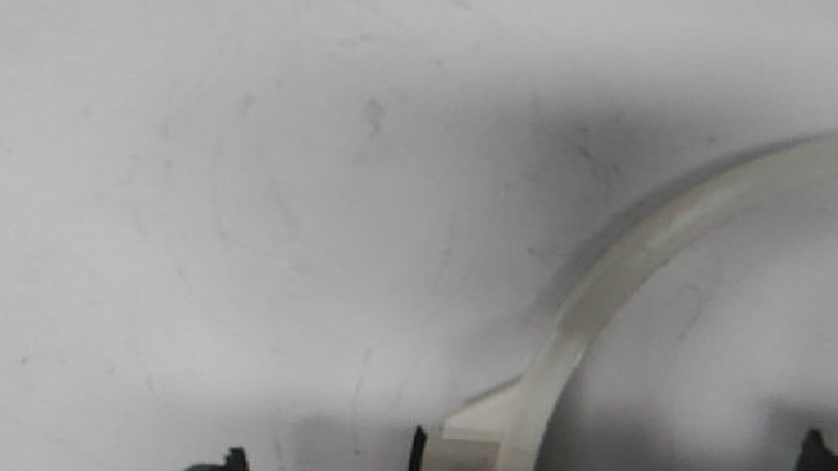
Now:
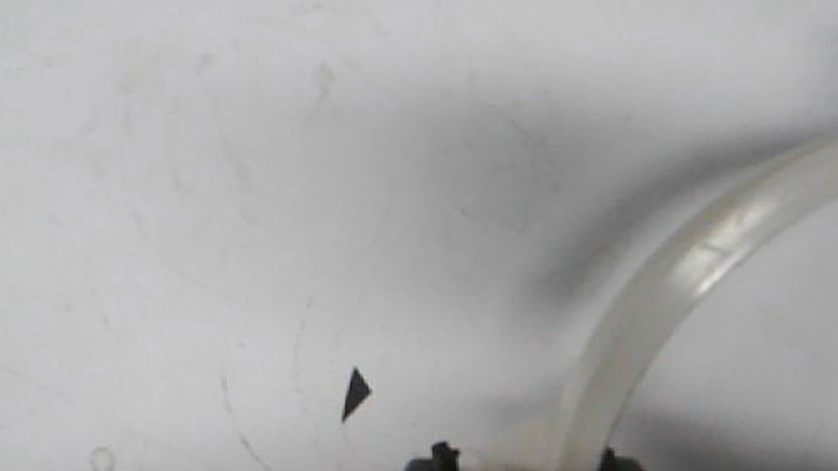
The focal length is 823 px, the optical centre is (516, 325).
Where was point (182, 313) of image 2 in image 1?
[232, 374]
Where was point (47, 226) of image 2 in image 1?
[88, 286]
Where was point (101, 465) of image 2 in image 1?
out of view
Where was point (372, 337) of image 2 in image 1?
[436, 392]
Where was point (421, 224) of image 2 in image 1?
[486, 266]
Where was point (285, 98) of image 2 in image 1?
[334, 136]
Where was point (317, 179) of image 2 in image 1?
[371, 222]
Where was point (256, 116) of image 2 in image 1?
[304, 158]
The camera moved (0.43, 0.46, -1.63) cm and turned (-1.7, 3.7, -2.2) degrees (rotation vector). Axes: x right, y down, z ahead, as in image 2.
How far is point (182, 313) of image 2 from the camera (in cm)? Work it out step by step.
Match in image 1: (232, 374)
Lens distortion: small
Corrected for the turn = (232, 374) rotated by (1.7, -3.7, 2.2) degrees = (170, 338)
Parallax in y = 338 - 313 = 25 px
Pixels from centre = 338 - 325 = 13 px
Depth = (focal length * move down - pixels from centre * move ahead) / parallax = (823 * 0.46 - 13 * (-1.63)) / 25 = (378.58 - (-21.19)) / 25 = 399.77 / 25 = 16.0 cm
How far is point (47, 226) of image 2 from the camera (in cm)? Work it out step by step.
Match in image 1: (88, 286)
Lens distortion: small
Corrected for the turn = (88, 286) rotated by (1.7, -3.7, 2.2) degrees = (19, 241)
Parallax in x = 19 - 47 = -28 px
Pixels from centre = 19 - 516 = -497 px
Depth = (focal length * move right - pixels from centre * move ahead) / parallax = (823 * 0.43 - (-497) * (-1.63)) / (-28) = (353.89 - 810.11) / (-28) = -456.22 / (-28) = 16.3 cm
